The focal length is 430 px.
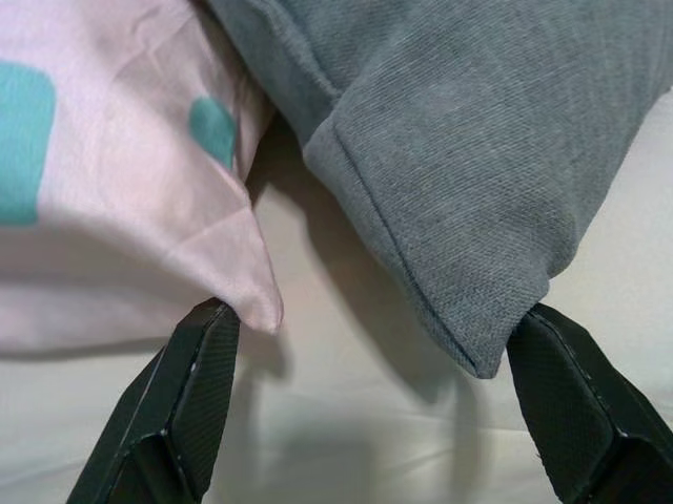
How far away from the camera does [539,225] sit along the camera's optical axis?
99 mm

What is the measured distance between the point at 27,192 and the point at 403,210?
9.0cm

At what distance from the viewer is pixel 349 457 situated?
15.0cm

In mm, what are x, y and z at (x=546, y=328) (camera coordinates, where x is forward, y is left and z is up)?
(86, -42, -16)

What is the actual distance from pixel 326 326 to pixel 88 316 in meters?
0.084

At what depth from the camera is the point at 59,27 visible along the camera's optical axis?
120mm

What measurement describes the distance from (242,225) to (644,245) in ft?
0.585

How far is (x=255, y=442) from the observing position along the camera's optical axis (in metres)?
0.151

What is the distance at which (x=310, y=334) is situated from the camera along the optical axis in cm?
16.8

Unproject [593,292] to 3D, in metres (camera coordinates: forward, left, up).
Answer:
(0.174, -0.105, -0.018)

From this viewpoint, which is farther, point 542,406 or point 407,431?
point 407,431

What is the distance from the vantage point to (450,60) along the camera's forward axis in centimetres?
10.0

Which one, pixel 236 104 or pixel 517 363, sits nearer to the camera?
pixel 517 363

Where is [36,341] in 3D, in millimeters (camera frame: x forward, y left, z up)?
(155, 109, -34)

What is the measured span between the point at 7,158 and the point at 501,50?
0.121 metres

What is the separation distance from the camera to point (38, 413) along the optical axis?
0.154 metres

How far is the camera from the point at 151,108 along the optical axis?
11.7 cm

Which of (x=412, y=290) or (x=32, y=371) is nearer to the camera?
(x=412, y=290)

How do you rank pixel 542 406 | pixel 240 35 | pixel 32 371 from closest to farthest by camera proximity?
pixel 542 406 → pixel 240 35 → pixel 32 371

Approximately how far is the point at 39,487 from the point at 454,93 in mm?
183

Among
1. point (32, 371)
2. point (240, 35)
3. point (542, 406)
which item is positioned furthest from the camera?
point (32, 371)

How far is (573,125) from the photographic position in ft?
0.352

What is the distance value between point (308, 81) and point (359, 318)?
91 millimetres
